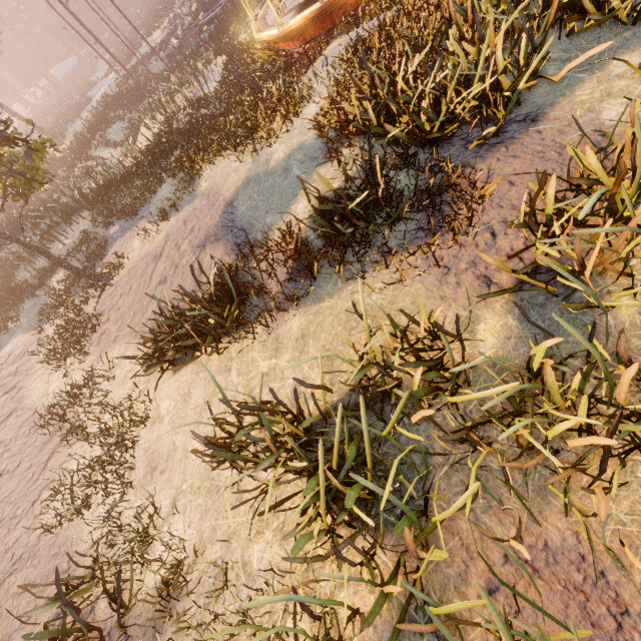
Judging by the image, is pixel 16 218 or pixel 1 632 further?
pixel 16 218

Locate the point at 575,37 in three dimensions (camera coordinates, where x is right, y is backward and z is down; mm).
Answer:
(3986, -5012, -4424)

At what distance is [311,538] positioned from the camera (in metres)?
3.34

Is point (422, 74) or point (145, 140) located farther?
point (145, 140)

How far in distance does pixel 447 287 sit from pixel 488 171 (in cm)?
178

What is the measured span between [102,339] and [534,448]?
10.2m

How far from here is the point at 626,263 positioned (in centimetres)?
313

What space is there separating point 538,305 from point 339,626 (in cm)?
391

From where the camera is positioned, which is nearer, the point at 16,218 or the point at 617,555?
the point at 617,555

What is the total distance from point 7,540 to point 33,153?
28.9 feet

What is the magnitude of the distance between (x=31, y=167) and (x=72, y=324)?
14.3 feet

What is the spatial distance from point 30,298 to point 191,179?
849cm

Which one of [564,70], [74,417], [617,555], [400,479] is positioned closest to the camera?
[617,555]

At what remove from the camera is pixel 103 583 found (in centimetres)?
437

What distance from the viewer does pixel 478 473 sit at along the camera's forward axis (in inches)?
129

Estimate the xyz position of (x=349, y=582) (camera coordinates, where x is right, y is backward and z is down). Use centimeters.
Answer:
(30, -339, 277)

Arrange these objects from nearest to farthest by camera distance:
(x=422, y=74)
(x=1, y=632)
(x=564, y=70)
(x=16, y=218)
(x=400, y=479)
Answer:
(x=400, y=479) → (x=564, y=70) → (x=1, y=632) → (x=422, y=74) → (x=16, y=218)

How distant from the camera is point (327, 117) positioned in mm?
7777

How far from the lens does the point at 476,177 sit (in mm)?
4578

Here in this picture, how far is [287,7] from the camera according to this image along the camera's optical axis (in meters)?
13.6

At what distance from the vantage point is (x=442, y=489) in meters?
3.38

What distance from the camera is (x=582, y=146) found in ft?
13.8

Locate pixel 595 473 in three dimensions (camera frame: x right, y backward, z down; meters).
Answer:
(2.44, -2.84, 1.35)
